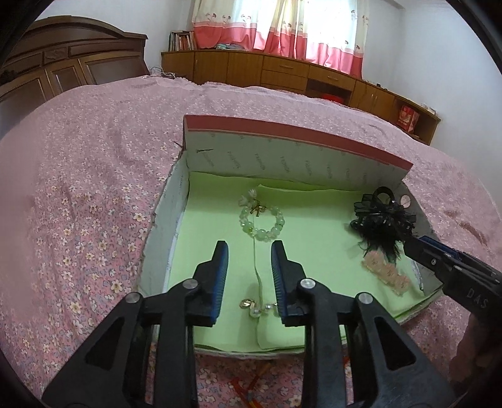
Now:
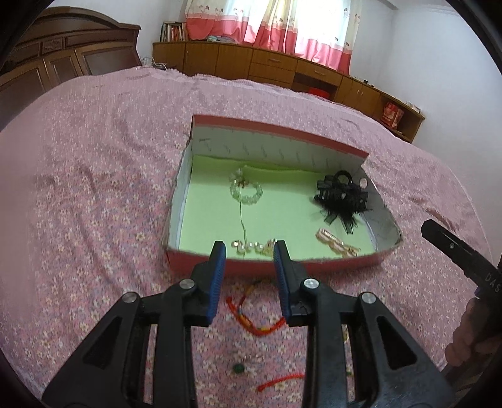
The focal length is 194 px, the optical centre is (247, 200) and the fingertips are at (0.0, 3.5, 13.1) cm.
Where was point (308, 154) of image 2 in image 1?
[343, 167]
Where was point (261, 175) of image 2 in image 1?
[282, 197]
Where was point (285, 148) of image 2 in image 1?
[314, 160]
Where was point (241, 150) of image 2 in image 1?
[254, 163]
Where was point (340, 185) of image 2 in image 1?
[384, 207]
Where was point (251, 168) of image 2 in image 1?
[268, 188]
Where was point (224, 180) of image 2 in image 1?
[232, 206]
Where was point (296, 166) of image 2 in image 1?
[327, 184]
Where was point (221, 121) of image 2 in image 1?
[225, 124]
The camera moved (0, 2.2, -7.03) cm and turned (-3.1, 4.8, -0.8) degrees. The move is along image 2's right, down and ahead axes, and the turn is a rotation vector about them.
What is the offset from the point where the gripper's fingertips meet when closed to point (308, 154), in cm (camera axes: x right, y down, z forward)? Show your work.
In image 1: (343, 167)
Lens distortion: too large to triangulate
Depth by eye ≈ 26.7 cm
Right of the camera ≈ 8.8 cm
Down from the camera ≈ -6.7 cm
From the fingertips = (right, down, depth) − fingertips = (8.8, -6.7, 26.7) − (0.0, 3.5, 13.1) = (8.8, -10.2, 13.6) cm
Would the fingertips close on that exact spot? no
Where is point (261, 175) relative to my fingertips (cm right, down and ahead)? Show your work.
In image 1: (282, 197)
Lens distortion: small
Without the rotation = (282, 197) rotated by (3.1, -4.8, 0.8) degrees = (266, 187)
Disparity in y = 187 − 175 = 12 px
Pixels from centre = 187 − 200 = -13 px
Depth = (focal length × move down − pixels from centre × move ahead) ÷ disparity = (194 × 2.2 − (-13) × (-7.03)) ÷ 12 = (426.8 − 91.39) ÷ 12 = 335.41 ÷ 12 = 28.0 cm
Right of the camera = (x − centre x) × depth ÷ focal length = (261 − 247) × 28.0 ÷ 194 = 2.0 cm
Down from the camera = (y − centre y) × depth ÷ focal length = (175 − 200) × 28.0 ÷ 194 = -3.6 cm
From the fingertips = (right, down, depth) − fingertips = (2.0, -3.6, 28.0) − (0.0, 3.5, 13.1) = (2.0, -7.1, 14.9) cm
Would the fingertips close on that exact spot? no
